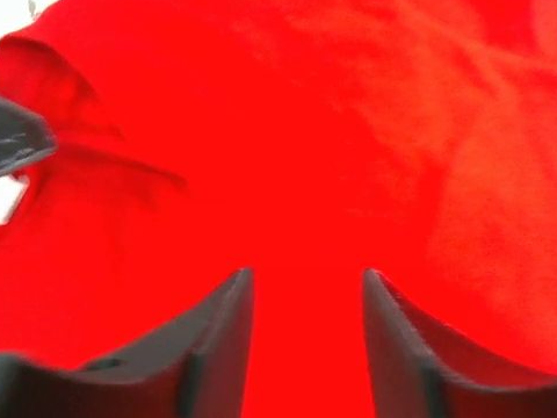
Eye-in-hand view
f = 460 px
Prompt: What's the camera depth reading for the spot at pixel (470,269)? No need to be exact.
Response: about 230 mm

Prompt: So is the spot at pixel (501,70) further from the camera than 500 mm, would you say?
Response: no

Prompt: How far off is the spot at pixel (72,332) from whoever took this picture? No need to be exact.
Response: about 243 mm

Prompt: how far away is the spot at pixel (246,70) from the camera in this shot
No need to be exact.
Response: about 238 mm

